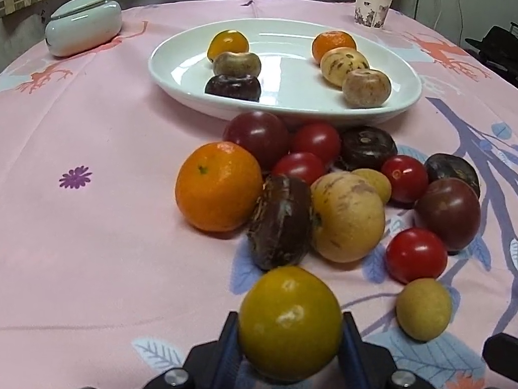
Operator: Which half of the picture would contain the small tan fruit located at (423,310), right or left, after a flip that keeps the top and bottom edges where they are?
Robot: left
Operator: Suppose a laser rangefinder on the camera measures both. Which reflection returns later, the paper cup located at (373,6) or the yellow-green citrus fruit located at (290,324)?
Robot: the paper cup
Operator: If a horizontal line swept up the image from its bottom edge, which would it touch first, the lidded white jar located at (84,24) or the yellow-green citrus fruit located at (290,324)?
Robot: the yellow-green citrus fruit
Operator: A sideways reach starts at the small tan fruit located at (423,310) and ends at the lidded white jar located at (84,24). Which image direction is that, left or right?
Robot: left
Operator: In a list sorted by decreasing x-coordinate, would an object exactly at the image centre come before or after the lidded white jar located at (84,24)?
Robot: before
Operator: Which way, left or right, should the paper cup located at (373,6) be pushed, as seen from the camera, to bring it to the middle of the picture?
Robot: left
